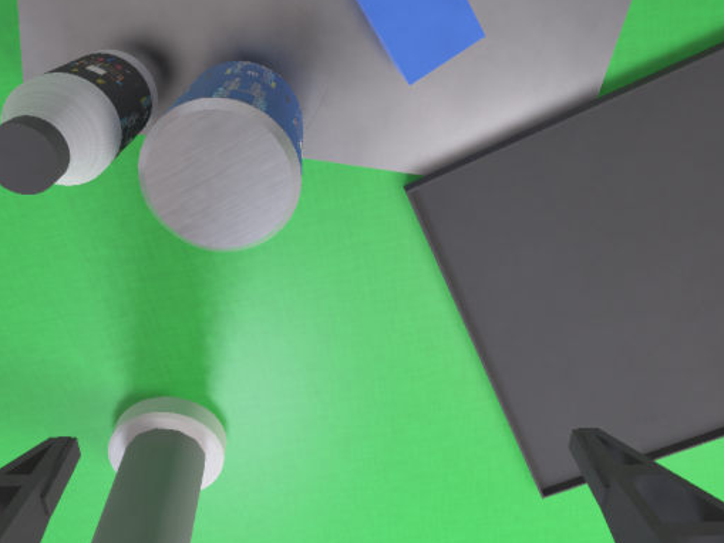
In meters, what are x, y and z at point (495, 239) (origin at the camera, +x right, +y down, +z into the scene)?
(0.091, -0.022, 0.408)

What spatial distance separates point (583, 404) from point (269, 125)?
0.362 m

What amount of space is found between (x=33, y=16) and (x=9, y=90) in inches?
1.86

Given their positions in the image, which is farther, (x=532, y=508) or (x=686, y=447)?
(x=532, y=508)

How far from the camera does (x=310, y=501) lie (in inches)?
20.46

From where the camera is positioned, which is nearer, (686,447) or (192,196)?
(192,196)

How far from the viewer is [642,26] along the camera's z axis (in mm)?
352

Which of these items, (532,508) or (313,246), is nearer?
(313,246)

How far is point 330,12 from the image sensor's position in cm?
33.2

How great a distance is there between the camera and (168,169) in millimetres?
256

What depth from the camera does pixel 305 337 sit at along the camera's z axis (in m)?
0.437

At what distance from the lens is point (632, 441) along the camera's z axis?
51.0 cm

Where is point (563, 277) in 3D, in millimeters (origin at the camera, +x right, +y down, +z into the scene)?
(143, 4, 427)

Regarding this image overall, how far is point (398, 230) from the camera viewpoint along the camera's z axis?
402 millimetres

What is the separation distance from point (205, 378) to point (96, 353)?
8.3cm

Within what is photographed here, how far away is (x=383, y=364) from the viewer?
455 millimetres

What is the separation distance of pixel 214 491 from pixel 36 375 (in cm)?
17.7
